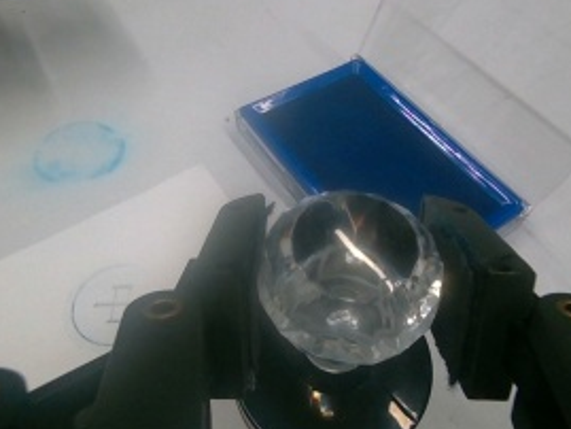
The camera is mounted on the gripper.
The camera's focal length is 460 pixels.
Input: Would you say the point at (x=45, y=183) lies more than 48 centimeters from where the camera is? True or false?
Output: False.
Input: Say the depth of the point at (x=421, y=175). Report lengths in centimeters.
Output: Depth: 23.0 centimeters.
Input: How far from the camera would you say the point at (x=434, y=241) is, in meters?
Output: Somewhere near 0.089 meters.
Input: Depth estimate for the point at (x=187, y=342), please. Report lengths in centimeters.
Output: I'd say 6.5 centimeters.
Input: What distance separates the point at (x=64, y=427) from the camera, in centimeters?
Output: 6.2 centimeters.
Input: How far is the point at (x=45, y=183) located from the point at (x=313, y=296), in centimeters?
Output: It's about 21.1 centimeters.
